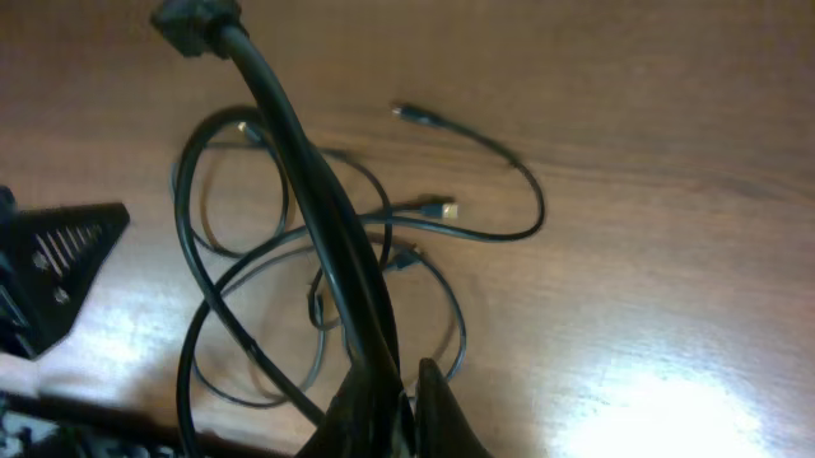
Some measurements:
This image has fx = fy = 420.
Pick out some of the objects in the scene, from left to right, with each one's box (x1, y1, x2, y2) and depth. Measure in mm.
- black plastic part: [391, 249, 420, 271], 385 mm
- black plastic part: [393, 103, 444, 127], 380 mm
- black plastic part: [419, 204, 444, 219], 379 mm

